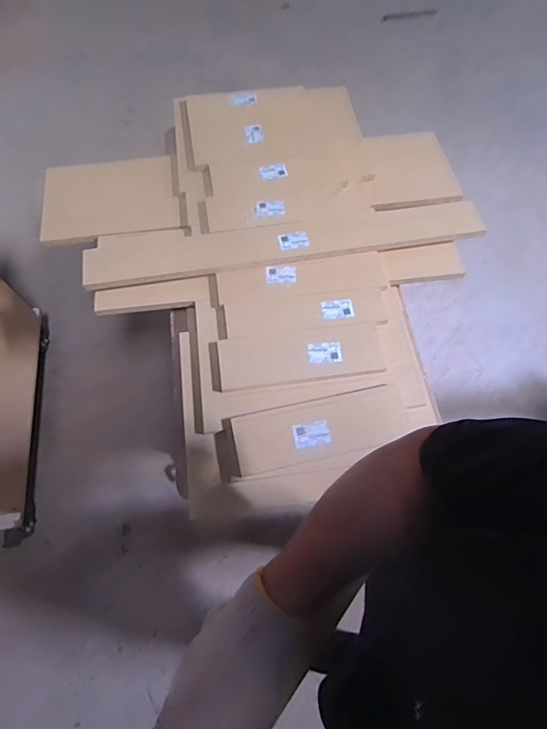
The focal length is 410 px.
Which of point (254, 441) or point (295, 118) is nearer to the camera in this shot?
point (254, 441)

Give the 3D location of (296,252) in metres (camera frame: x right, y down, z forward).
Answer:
(0.047, -0.224, 0.810)

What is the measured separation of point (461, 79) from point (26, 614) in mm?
2660

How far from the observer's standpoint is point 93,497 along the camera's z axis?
123.8cm

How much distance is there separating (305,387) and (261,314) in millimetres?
163

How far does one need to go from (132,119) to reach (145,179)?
1341 mm

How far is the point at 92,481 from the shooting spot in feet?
4.11

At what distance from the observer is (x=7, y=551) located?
3.698 feet

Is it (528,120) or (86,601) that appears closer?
(86,601)

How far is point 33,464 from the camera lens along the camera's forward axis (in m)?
1.23

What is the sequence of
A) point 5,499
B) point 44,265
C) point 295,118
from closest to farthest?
point 295,118 < point 5,499 < point 44,265

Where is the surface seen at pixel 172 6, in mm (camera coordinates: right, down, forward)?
(-510, -1815, 2056)

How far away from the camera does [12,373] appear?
1.17 meters

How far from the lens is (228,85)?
1.89 metres

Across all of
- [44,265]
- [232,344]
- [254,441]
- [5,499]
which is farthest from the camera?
[44,265]

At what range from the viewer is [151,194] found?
0.90 meters

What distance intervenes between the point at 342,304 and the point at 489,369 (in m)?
0.88

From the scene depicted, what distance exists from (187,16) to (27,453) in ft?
7.34

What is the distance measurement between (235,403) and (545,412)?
1022mm

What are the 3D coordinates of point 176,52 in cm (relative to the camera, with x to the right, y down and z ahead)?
(-49.4, -159.9, 207.7)

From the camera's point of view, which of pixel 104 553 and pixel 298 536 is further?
pixel 104 553

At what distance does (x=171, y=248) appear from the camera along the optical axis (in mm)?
824

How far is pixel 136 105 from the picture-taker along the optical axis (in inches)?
76.62
